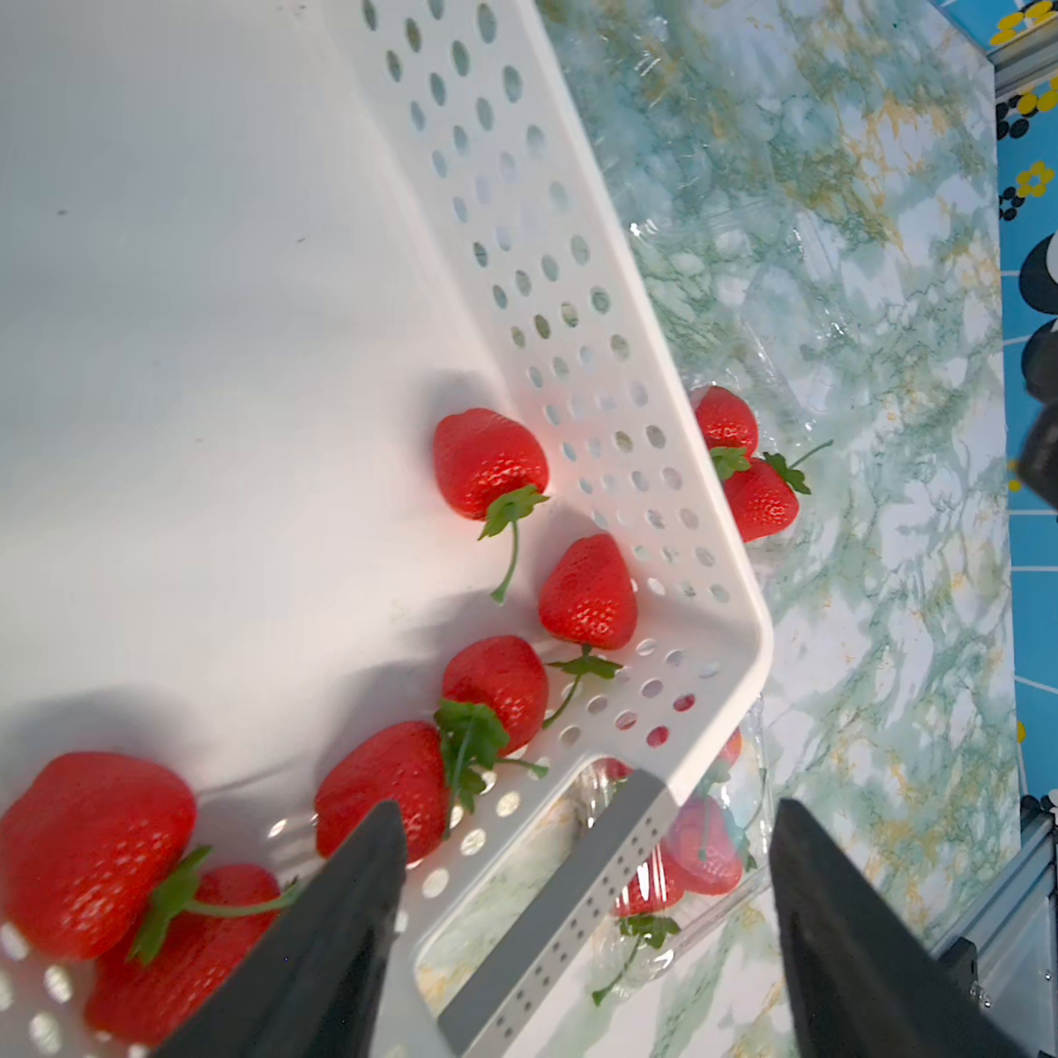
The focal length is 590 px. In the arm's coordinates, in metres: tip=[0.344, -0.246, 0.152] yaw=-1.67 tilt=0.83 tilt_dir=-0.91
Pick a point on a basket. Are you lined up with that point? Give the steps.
Basket: at (526, 230)
Going straight down, the gripper lands at: (329, 678)
Gap right in the picture ≈ 0.042 m
Gap up in the picture ≈ 0.137 m
Picture right, in the arm's axes = (cos(yaw), sin(yaw)) = (cos(-1.67), sin(-1.67)) = (-0.099, -0.995)
Picture up, in the arm's axes = (-sin(yaw), cos(yaw)) = (0.995, -0.099)
Move = gap right × picture right + gap up × picture up = 0.042 × (-0.099, -0.995) + 0.137 × (0.995, -0.099) = (0.132, -0.055) m
Target = tip + move = (0.344, -0.246) + (0.132, -0.055) = (0.476, -0.301) m
Length of the move = √(0.132² + (-0.055)²) = 0.143 m
Lined up (within 0.02 m)? 0.143 ≥ 0.02, so no
